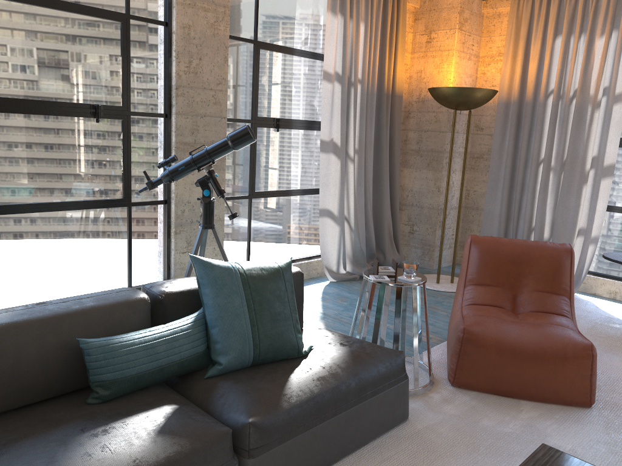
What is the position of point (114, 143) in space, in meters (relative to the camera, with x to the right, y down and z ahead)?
(-1.32, -0.60, 3.63)

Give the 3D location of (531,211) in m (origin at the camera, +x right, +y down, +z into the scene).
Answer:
(2.13, -0.21, 5.21)

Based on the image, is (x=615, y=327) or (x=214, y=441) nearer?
(x=214, y=441)

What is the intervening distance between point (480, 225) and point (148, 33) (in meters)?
3.91

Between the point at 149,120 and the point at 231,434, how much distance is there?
2570mm

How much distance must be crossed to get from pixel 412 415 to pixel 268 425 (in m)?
1.02

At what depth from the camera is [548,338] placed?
9.65ft

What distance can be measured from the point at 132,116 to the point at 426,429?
2718 millimetres

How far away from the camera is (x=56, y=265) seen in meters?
3.48

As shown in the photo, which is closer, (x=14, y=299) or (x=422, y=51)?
(x=14, y=299)

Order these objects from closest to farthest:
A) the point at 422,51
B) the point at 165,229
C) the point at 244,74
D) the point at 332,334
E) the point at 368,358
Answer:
the point at 368,358 < the point at 332,334 < the point at 165,229 < the point at 244,74 < the point at 422,51

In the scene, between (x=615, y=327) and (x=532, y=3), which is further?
(x=532, y=3)

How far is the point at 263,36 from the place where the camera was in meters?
4.37

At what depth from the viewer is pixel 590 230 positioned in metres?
4.87

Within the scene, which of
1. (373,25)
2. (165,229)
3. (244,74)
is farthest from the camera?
(373,25)

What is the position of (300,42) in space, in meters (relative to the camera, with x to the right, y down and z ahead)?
(-0.09, -1.65, 4.66)

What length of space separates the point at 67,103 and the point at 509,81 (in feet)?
13.4

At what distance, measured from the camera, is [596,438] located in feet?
8.48

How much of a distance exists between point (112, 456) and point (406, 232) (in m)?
4.67

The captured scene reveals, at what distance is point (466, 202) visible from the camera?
5973 mm

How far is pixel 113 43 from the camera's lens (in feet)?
11.5

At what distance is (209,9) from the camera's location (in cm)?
389

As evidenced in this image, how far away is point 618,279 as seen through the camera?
16.5 feet
